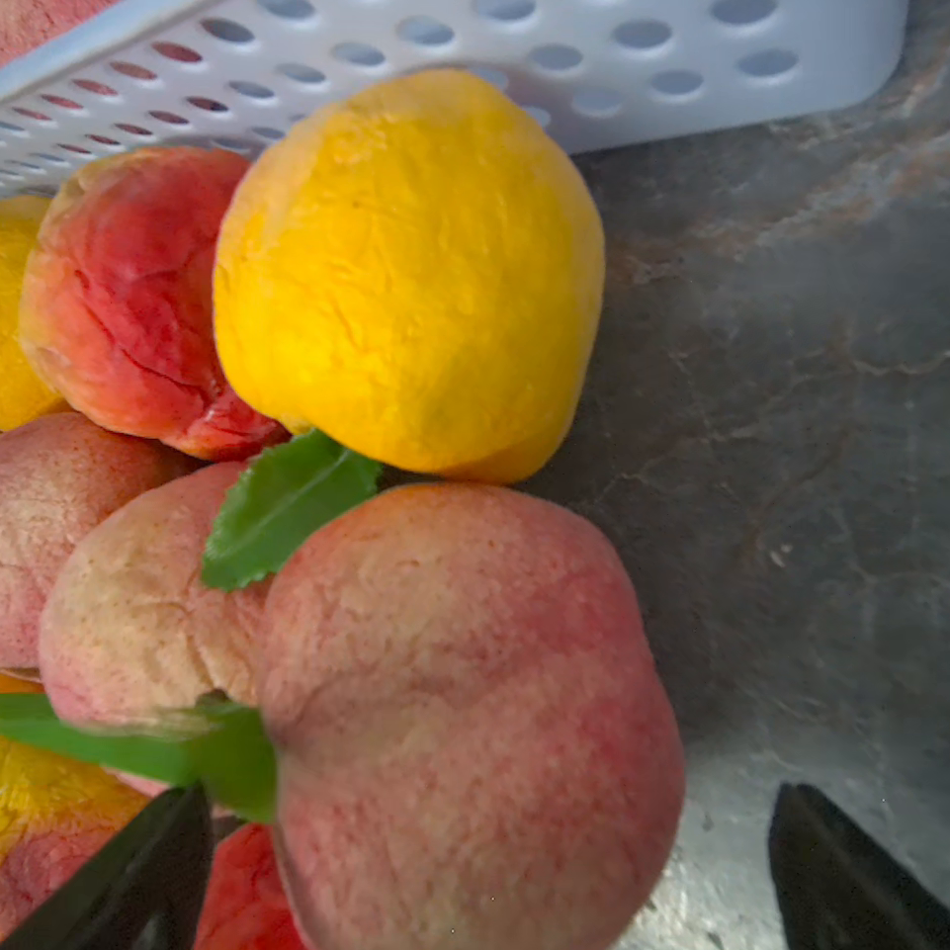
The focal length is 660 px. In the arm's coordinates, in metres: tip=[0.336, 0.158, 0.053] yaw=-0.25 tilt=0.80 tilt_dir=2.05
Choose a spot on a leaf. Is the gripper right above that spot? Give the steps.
Leaf: at (240, 762)
Spot straight below the gripper: (494, 817)
Gap right in the picture ≈ -0.026 m
Gap up in the picture ≈ 0.008 m
Picture right, in the arm's axes = (cos(yaw), sin(yaw)) = (cos(-0.25), sin(-0.25)) = (0.969, -0.247)
Picture up, in the arm's axes = (-sin(yaw), cos(yaw)) = (0.247, 0.969)
Move = gap right × picture right + gap up × picture up = -0.026 × (0.969, -0.247) + 0.008 × (0.247, 0.969) = (-0.023, 0.014) m
New position = tip + move = (0.336, 0.158) + (-0.023, 0.014) = (0.313, 0.172) m
Length of the move = √((-0.023)² + 0.014²) = 0.027 m
Lined up (within 0.02 m)? 0.027 ≥ 0.02, so no
